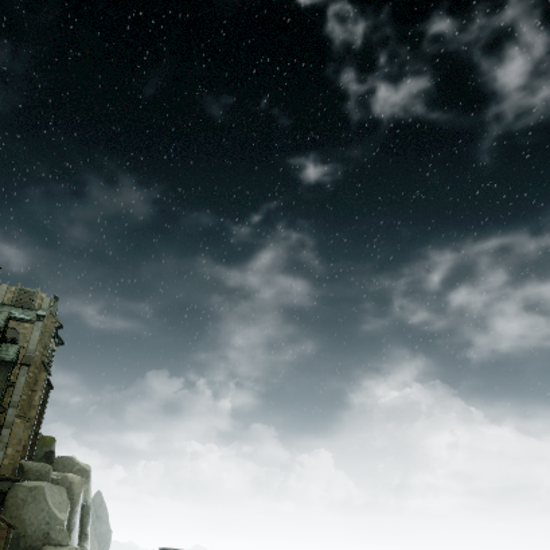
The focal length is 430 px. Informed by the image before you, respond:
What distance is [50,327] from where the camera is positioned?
1475 inches

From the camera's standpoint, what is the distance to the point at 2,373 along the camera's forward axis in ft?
98.6

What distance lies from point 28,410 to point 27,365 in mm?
3867

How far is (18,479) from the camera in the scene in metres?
29.1

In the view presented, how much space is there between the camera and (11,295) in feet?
123

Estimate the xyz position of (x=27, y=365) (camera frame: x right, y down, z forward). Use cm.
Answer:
(-2113, 773, 3363)

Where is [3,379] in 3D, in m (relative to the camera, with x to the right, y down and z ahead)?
(-20.80, 8.06, 29.83)

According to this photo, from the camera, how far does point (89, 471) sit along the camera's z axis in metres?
39.0

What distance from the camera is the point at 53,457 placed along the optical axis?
39685 mm

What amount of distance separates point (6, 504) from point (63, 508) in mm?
4398

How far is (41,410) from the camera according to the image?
3698 centimetres

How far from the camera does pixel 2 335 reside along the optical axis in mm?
26909

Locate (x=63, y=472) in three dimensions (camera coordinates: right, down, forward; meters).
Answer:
(-20.56, 19.28, 37.78)

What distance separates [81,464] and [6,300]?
17596 millimetres

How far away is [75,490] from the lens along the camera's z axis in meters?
33.7

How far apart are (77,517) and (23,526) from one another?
6.55 meters
